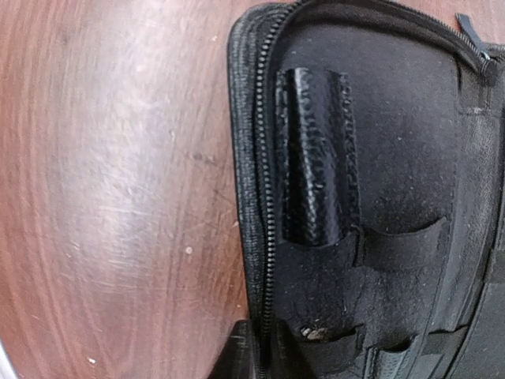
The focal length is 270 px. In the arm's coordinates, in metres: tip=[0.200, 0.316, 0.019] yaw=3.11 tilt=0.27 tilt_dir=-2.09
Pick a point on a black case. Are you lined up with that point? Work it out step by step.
Black case: at (367, 106)
Where the gripper would land: (260, 329)
Offset right in the image ≈ 0.039 m
Offset up in the image ≈ 0.082 m
Image right, in the arm's axes = (cos(yaw), sin(yaw)) = (cos(3.11), sin(3.11)) = (-1.000, 0.032)
Image up, in the arm's axes = (-sin(yaw), cos(yaw)) = (-0.032, -1.000)
Move = offset right × image right + offset up × image up = 0.039 × (-1.000, 0.032) + 0.082 × (-0.032, -1.000) = (-0.042, -0.081) m
Target = tip + move = (0.200, 0.316) + (-0.042, -0.081) = (0.158, 0.235) m
Distance to move = √((-0.042)² + (-0.081)²) = 0.091 m
Lined up (within 0.02 m)? 0.091 ≥ 0.02, so no
